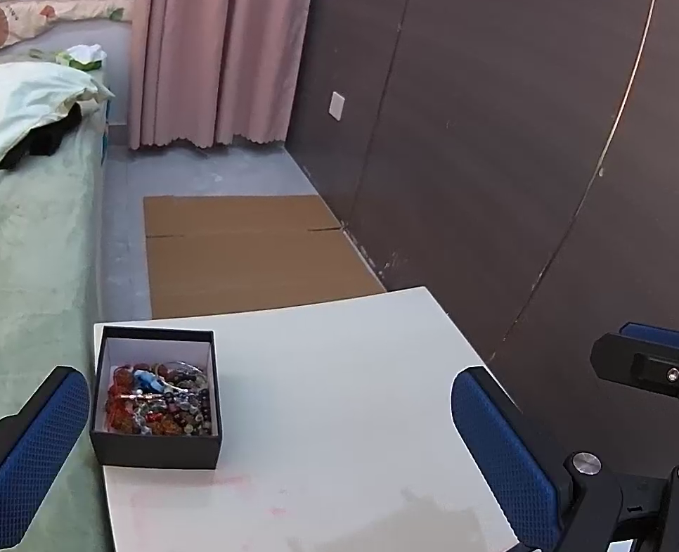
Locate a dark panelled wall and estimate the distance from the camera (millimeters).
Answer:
(545,105), 760 millimeters

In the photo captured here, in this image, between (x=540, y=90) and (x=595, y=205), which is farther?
(x=540, y=90)

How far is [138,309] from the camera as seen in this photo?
1019 millimetres

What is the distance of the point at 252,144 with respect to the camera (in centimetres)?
195.3

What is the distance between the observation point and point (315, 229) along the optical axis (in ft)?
4.931

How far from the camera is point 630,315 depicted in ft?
2.102

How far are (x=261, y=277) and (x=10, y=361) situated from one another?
2.989ft

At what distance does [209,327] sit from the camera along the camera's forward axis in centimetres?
46.9

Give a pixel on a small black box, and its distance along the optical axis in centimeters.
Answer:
(155,446), 29.8 centimeters

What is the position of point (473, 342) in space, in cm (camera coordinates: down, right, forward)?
(16.4, 32.9, 101.5)

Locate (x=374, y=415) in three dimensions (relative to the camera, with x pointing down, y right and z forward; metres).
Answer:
(0.145, 0.040, 0.437)

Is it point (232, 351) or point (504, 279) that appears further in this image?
point (504, 279)

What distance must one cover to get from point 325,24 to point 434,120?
31.03 inches

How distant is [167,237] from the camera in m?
1.272

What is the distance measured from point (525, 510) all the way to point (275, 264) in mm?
1253

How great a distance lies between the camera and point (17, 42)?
115.0 cm

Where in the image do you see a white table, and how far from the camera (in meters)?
[334, 471], 0.373 meters

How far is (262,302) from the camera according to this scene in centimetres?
116.3

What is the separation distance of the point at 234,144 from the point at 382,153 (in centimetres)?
90.9

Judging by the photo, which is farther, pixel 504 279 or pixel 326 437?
pixel 504 279
